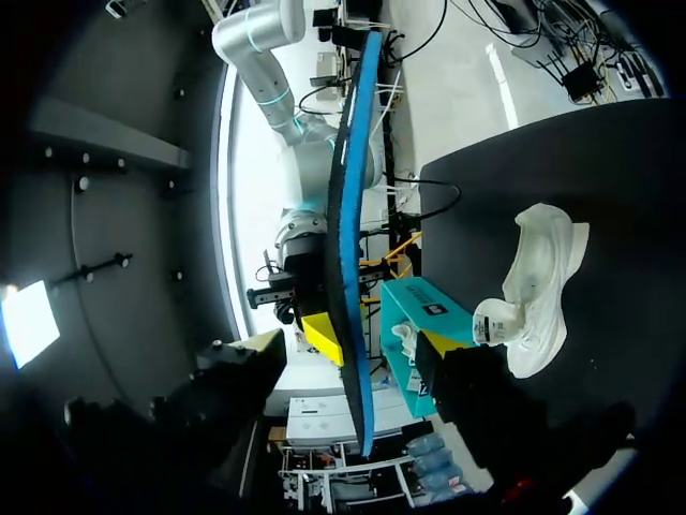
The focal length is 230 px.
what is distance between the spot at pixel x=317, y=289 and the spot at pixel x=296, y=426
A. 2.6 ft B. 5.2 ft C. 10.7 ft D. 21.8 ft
C

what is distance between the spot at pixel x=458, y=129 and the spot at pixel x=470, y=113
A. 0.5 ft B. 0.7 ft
B

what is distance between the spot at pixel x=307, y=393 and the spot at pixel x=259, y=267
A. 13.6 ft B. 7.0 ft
B

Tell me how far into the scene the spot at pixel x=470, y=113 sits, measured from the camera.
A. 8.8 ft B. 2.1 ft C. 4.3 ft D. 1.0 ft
C

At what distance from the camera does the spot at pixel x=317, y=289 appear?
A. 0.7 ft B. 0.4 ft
A

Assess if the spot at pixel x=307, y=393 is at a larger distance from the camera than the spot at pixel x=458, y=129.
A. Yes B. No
A

